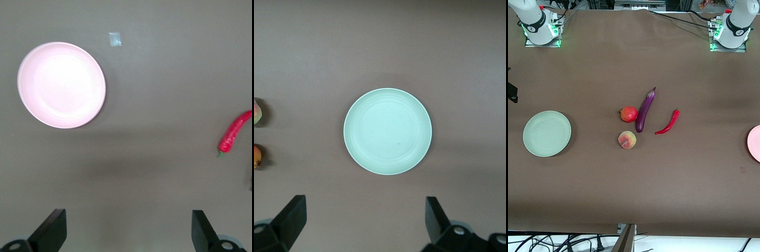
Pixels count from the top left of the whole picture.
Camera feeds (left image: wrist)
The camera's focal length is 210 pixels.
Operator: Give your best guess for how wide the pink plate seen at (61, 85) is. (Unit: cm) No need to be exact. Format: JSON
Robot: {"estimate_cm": 20}
